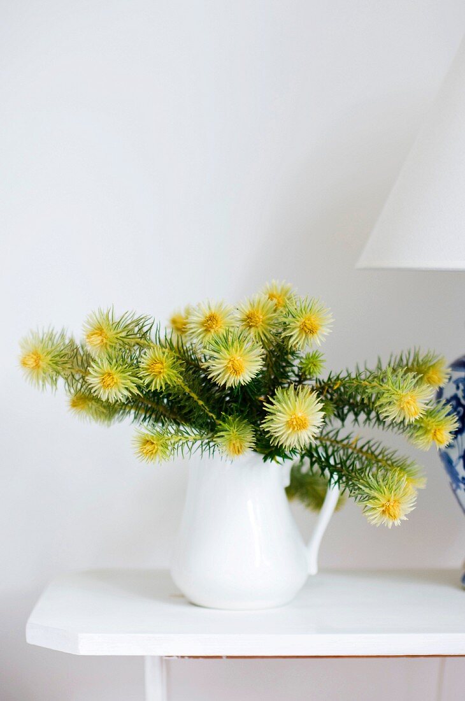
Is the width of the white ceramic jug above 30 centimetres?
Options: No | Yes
No
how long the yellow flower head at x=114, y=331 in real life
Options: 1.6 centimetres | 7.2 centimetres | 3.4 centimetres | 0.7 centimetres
7.2 centimetres
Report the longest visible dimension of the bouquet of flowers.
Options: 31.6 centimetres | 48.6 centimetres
48.6 centimetres
